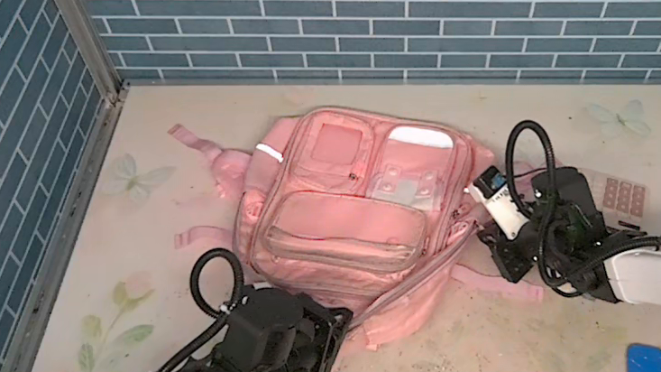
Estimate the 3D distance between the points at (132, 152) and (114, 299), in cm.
27.5
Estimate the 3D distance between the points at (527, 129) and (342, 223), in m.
0.328
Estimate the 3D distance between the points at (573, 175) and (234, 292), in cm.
40.1
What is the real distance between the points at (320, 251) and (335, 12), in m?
0.455
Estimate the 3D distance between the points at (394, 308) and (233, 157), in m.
0.412
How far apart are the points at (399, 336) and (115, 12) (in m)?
0.738
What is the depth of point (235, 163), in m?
1.076
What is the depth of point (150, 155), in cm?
112.6
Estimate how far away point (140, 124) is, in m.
1.176
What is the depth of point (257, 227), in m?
0.970
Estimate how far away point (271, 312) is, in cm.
64.2
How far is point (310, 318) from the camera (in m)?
0.742
